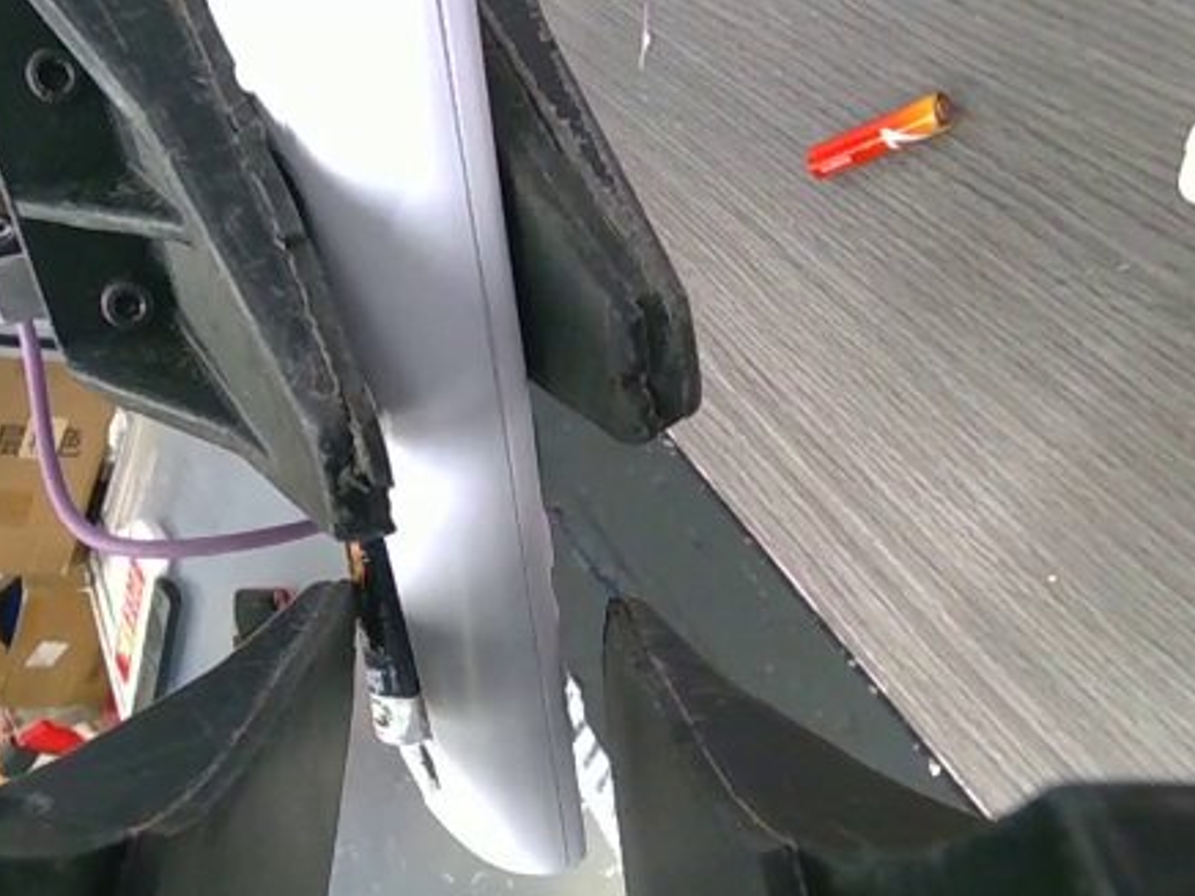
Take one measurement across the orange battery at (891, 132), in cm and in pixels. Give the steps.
Physical span ≈ 4.3 cm
Edge pixels: (808, 169), (951, 106)
Span in the image = √((951 − 808)² + (169 − 106)²) = 156 px
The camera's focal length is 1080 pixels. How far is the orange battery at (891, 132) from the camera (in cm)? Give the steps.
Distance from the camera = focal length × physical span ÷ span in the image = 1080 × 4.3 ÷ 156 = 29.8 cm
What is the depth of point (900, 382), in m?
0.295
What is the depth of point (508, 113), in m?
0.099
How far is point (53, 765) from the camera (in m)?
0.085
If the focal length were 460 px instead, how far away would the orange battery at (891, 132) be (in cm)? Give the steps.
Distance from the camera = focal length × physical span ÷ span in the image = 460 × 4.3 ÷ 156 = 12.7 cm
